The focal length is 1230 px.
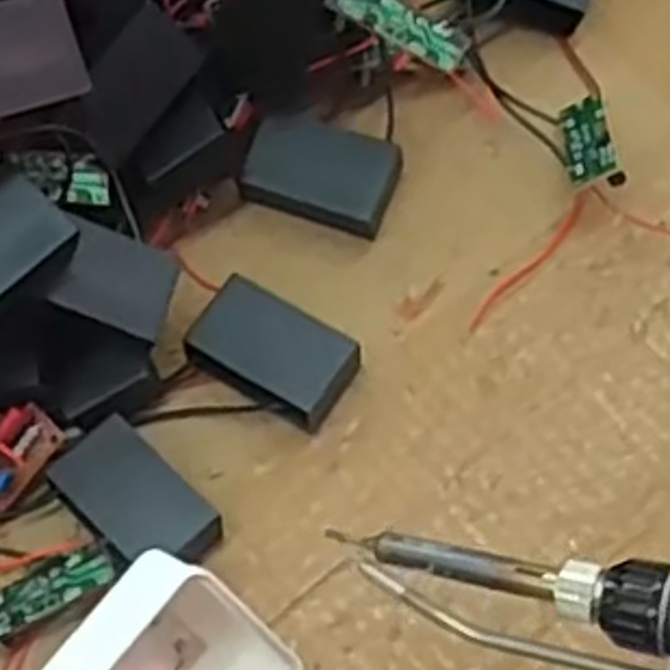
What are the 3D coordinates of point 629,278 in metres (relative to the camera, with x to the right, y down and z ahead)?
(0.094, -0.018, 0.400)

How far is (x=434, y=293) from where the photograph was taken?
40.2cm

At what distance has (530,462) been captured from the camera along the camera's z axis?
1.241ft

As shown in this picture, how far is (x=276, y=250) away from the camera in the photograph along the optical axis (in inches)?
16.25

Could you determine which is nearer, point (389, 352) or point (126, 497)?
point (126, 497)

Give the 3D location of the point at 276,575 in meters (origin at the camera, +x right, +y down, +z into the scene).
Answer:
(-0.018, 0.072, 0.366)

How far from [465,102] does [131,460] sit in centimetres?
17.1

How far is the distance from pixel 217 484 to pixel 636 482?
0.416ft

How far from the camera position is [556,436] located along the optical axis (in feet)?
1.25

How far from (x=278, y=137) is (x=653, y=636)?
21.6 centimetres

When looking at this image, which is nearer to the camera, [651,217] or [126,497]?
[126,497]

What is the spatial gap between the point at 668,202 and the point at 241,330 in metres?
0.15

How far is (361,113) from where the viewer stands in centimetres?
43.0

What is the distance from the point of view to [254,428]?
0.39 meters

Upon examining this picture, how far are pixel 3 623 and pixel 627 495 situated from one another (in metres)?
0.19

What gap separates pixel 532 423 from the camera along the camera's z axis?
383 millimetres

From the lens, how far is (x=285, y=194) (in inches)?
15.83

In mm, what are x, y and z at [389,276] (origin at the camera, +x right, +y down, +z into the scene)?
(18, -19, 405)

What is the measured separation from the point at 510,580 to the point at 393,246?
0.16 meters

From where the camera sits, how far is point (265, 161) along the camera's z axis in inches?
16.00
